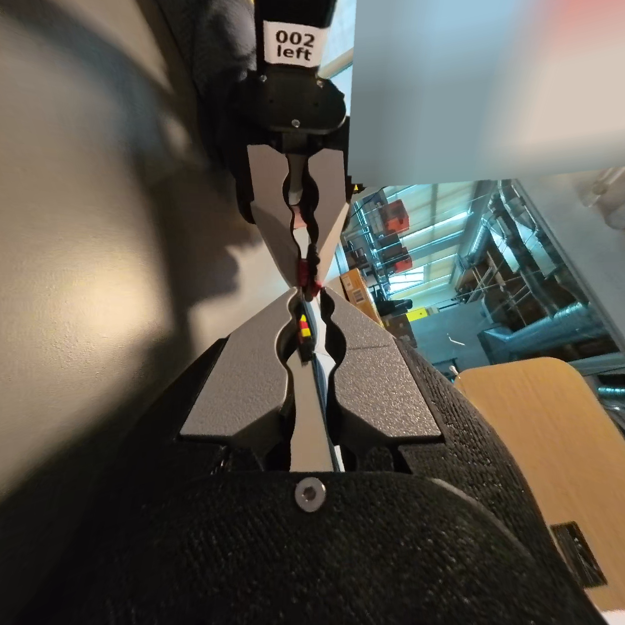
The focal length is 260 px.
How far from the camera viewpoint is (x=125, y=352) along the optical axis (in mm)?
101

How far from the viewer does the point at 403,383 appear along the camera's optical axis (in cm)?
7.8

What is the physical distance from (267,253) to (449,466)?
0.775ft

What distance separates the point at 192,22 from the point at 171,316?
25.1 cm

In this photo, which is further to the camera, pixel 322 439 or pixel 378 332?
pixel 322 439

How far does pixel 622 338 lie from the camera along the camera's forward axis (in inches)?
85.11

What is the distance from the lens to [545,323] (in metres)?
3.97

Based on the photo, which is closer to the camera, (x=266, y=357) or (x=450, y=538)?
(x=450, y=538)

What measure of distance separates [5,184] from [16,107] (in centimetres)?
3.5

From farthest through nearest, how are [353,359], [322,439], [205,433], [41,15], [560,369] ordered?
1. [560,369]
2. [322,439]
3. [41,15]
4. [353,359]
5. [205,433]

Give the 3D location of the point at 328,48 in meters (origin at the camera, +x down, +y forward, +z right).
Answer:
(-2.445, 2.427, 0.149)

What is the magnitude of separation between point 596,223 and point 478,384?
3114mm

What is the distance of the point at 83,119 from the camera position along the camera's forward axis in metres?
0.12

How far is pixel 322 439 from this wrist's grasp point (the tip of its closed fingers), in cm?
15.6

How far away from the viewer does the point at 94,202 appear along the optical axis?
109mm

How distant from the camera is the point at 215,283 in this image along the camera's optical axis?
0.551ft

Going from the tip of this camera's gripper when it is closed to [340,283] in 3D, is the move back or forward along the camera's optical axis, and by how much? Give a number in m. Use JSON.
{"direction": "forward", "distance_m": 0.440}

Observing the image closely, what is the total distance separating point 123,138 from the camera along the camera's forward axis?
0.14 m

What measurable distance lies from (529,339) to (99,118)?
228.99 inches

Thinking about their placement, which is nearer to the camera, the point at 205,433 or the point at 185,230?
the point at 205,433

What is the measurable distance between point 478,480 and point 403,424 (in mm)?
18

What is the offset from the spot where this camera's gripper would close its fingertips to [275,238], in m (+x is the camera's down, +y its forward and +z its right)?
(-0.031, 0.003, -0.021)

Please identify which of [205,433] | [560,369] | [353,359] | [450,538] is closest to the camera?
[450,538]

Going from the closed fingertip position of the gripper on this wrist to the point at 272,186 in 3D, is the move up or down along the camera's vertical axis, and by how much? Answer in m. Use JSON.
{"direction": "up", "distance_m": 0.065}

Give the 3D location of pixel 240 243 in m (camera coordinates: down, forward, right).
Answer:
(-0.057, 0.216, -0.060)

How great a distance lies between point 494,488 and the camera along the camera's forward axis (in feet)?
0.18

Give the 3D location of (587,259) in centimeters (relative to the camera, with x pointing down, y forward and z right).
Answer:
(-48.1, 237.0, 248.5)
